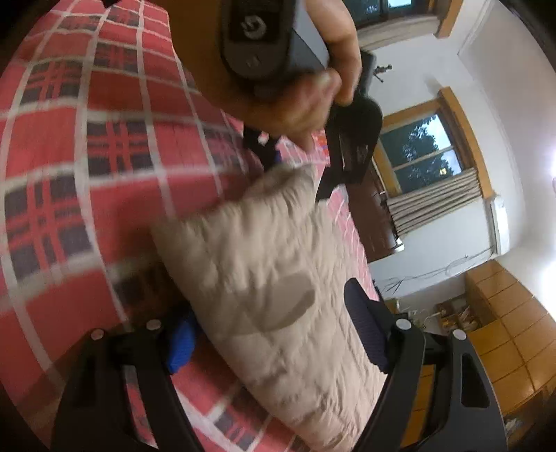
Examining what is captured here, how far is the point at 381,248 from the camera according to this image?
8.438 feet

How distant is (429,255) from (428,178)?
105.4 centimetres

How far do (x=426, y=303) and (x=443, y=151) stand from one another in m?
2.186

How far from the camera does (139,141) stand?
10.5 cm

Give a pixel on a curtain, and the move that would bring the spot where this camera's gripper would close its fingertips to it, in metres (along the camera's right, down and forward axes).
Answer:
(431, 195), offset (1.905, -0.459, 2.046)

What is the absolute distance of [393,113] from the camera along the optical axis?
7.613 feet

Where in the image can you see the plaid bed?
(70, 156)

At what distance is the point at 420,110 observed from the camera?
7.000ft

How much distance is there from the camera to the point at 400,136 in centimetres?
236.7

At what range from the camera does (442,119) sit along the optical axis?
6.687 feet

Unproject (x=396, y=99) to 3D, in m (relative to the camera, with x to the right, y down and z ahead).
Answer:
(1.565, -1.734, 2.160)

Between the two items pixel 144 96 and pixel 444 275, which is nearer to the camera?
pixel 144 96

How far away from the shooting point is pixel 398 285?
2.638 m

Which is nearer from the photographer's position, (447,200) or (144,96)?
(144,96)

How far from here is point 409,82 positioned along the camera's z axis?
1879 mm

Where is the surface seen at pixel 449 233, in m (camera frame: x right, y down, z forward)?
(2.293, 0.057, 2.222)

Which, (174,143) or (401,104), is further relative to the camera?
(401,104)

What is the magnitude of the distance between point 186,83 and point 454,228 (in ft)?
10.422

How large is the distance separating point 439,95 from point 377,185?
5.687 feet
